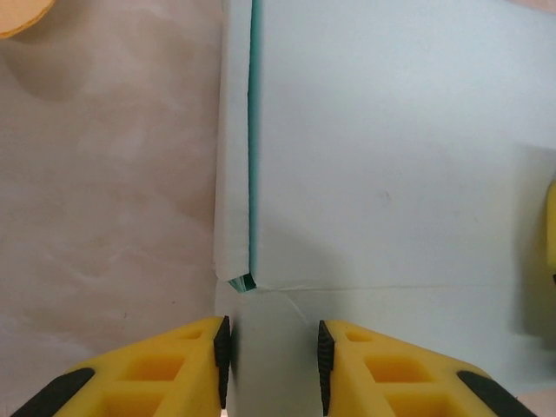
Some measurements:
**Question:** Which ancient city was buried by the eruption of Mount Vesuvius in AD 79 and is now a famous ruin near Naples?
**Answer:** Pompeii

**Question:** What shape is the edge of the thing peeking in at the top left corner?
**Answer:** Its visible edge is curved, as if it were part of a round object.

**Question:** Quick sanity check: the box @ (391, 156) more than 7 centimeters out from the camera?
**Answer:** Yes.

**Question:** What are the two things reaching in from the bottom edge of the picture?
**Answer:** They look like the yellow fingers of a gripper, with black tips.

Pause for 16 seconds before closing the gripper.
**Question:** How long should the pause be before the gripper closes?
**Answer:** The pause should be 16 seconds.

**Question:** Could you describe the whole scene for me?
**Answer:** A pale grey, box-like cardboard object with a teal strip along a fold lies on a wrinkled beige surface. A pair of yellow gripper fingers with black tips comes in from the bottom. Part of an orange-tan rounded item shows at the top left, and something yellow is cut off at the right edge.

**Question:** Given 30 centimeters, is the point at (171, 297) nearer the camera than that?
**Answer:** Yes.

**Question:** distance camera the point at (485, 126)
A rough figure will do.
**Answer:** 11 centimeters.

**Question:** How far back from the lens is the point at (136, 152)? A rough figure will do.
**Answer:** 12 centimeters.

